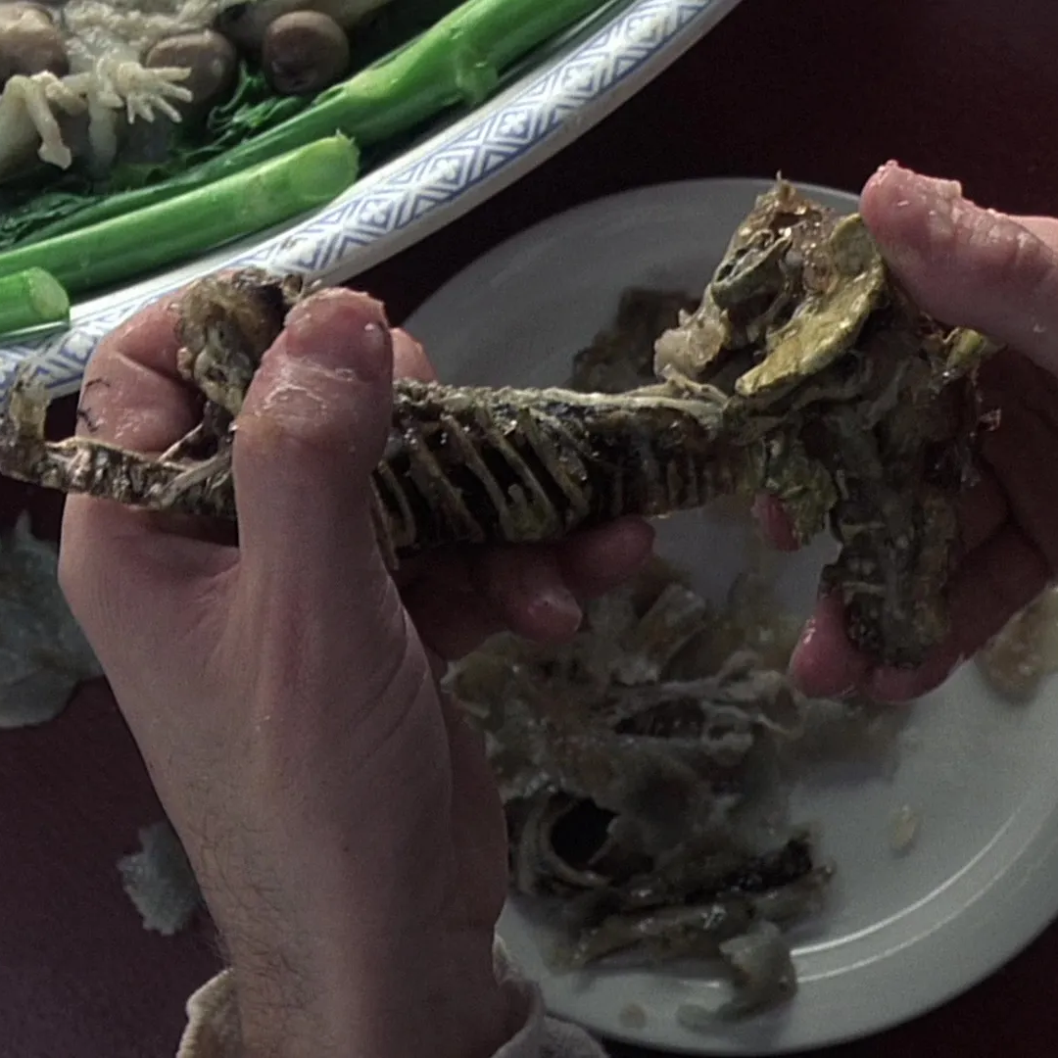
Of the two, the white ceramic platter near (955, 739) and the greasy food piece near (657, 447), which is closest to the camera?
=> greasy food piece
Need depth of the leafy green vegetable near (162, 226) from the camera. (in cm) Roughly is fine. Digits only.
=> 50
